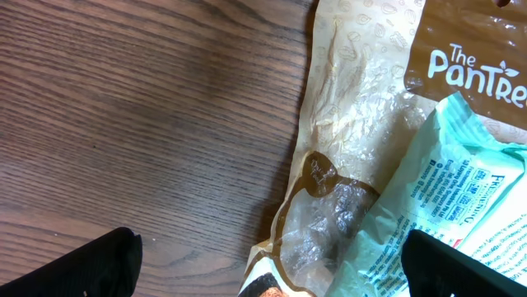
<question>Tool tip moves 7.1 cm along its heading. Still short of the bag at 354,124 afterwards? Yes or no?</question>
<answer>no</answer>
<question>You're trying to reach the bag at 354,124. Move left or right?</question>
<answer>right</answer>
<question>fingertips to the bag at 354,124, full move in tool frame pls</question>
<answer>4.1 cm right, then 2.9 cm up, then 4.2 cm forward</answer>
